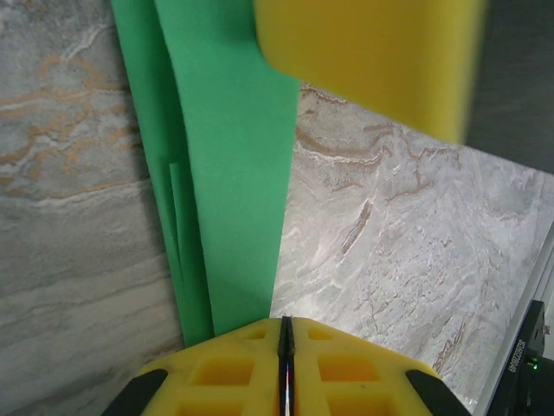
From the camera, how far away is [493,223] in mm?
253

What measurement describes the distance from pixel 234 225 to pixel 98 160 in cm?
3.1

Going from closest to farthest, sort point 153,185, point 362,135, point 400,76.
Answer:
point 400,76 < point 153,185 < point 362,135

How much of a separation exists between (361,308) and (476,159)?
14.4 cm

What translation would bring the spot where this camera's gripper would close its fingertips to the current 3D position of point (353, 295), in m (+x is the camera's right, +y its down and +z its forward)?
(0.026, -0.002, 0.034)

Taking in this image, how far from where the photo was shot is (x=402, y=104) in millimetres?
46

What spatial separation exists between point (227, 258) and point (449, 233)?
15.5 cm

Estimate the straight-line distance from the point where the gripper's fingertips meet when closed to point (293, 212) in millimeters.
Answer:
35

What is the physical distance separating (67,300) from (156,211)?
2.3cm

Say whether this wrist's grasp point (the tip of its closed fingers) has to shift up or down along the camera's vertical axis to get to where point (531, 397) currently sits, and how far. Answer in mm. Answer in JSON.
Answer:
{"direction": "down", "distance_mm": 133}

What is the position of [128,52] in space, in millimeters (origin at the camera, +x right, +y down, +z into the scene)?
(-29, -30, 64)

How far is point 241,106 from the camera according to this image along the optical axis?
7.7 centimetres

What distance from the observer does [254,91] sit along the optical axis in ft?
0.258

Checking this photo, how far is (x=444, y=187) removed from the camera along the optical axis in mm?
182

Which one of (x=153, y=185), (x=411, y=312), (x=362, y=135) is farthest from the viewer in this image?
(x=411, y=312)

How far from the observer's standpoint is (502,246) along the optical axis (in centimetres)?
27.5

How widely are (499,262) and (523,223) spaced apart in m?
0.082

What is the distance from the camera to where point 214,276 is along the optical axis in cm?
7.8

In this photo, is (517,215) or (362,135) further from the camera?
(517,215)

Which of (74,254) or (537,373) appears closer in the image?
(74,254)

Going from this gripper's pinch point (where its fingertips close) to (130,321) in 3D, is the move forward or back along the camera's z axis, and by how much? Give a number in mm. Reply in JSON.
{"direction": "back", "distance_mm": 23}

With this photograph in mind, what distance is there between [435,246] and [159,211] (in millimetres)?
152

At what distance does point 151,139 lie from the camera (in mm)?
68

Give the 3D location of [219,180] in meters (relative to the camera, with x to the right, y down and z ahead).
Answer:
(-0.014, -0.006, 0.076)

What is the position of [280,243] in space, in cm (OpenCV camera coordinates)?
(0.0, 1.0, 9.9)

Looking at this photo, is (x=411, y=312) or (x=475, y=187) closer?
(x=411, y=312)

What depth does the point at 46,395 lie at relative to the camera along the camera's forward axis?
6.1 centimetres
